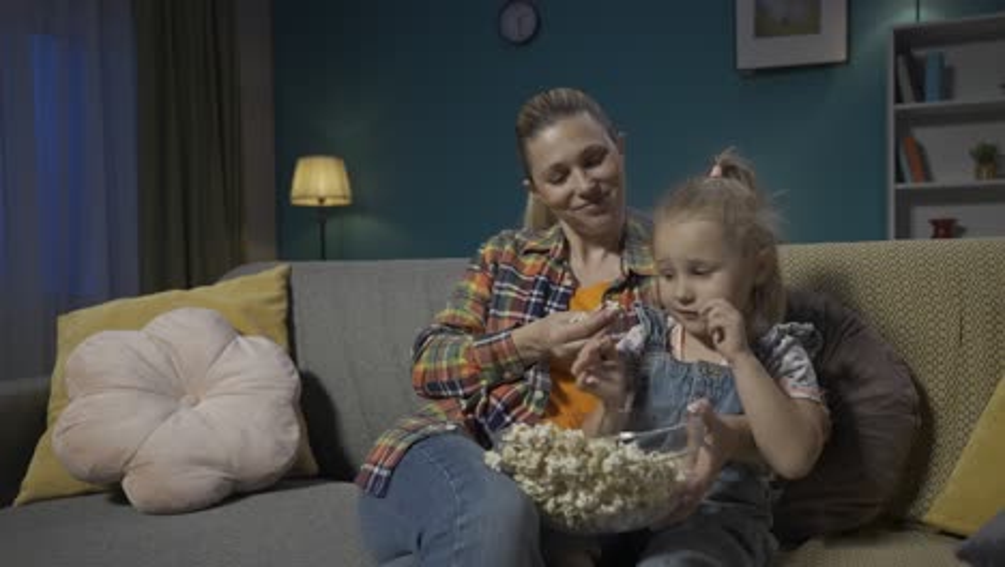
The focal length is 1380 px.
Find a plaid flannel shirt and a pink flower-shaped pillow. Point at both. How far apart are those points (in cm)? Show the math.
Plaid flannel shirt: pixel (488, 346), depth ≈ 208.7 cm
Pink flower-shaped pillow: pixel (179, 411), depth ≈ 239.3 cm
Difference in the image plane ≈ 55.2 cm
Depth difference = 239.3 - 208.7 = 30.6 cm
Distance = √(difference in the image plane² + depth difference²) = √(55.2² + 30.6²) = 63.1 cm
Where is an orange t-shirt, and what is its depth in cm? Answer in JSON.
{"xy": [563, 381], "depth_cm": 209.1}
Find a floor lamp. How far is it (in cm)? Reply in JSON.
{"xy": [321, 190], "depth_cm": 484.3}
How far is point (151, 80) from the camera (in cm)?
445.3
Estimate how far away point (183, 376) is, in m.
2.461
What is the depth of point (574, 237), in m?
2.225
